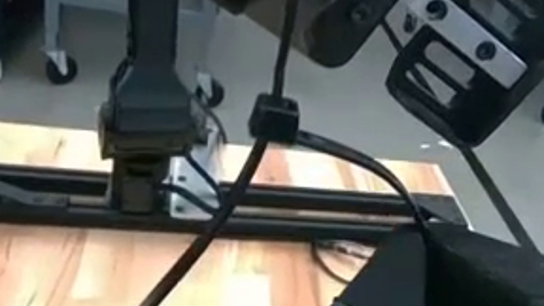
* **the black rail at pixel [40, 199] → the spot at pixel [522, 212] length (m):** 2.13
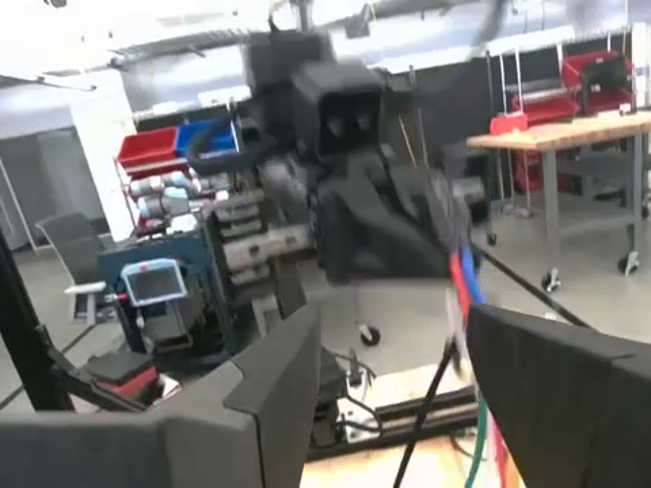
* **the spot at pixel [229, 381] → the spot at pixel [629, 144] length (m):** 3.50
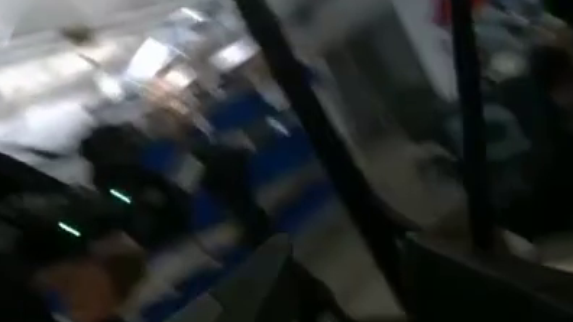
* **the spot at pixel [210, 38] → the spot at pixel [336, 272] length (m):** 2.13
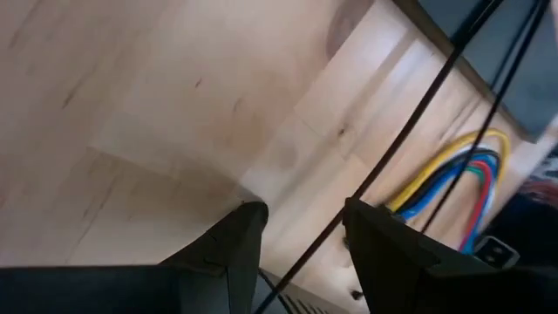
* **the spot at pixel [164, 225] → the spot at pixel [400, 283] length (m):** 0.06
